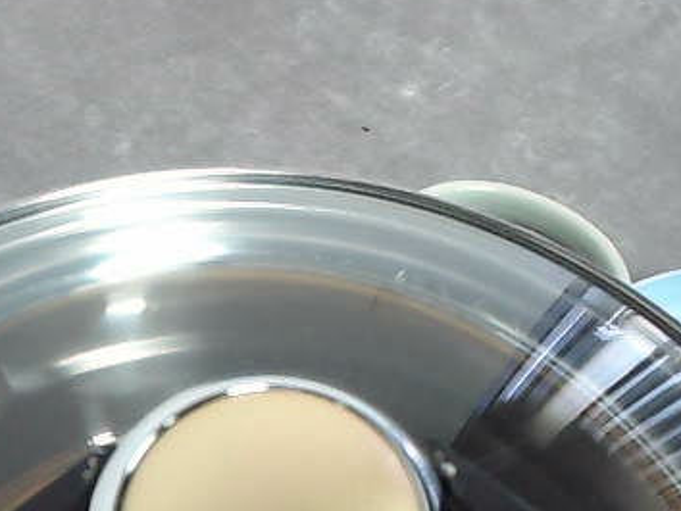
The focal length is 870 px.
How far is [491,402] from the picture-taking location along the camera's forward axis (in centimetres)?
16.3

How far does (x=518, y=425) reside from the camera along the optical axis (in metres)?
0.16

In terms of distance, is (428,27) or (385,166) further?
(428,27)

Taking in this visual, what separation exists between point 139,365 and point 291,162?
274 millimetres

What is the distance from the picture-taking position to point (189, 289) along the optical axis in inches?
6.68

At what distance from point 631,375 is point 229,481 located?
88 millimetres

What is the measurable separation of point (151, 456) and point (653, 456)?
9.4cm

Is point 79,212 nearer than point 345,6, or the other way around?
point 79,212

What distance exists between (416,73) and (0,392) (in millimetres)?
366

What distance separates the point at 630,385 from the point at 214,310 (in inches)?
3.05

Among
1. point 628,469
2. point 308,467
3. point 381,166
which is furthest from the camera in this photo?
point 381,166

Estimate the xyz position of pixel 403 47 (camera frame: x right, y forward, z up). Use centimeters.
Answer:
(3.4, 50.1, 11.7)

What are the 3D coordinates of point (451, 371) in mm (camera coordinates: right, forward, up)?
(21, 165, -22)

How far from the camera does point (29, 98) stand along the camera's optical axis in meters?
0.44

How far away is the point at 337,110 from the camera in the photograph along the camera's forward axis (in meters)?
0.46

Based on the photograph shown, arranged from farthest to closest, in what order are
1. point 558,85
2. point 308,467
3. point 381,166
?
1. point 558,85
2. point 381,166
3. point 308,467

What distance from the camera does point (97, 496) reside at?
10.6cm

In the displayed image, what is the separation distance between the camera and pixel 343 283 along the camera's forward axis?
0.17 meters

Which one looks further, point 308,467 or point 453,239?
point 453,239

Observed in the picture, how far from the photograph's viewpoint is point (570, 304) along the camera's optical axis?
164 mm

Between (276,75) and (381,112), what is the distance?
2.41 inches

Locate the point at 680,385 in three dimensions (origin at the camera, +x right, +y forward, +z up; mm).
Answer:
(59, 158, -23)

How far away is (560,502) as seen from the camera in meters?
0.16
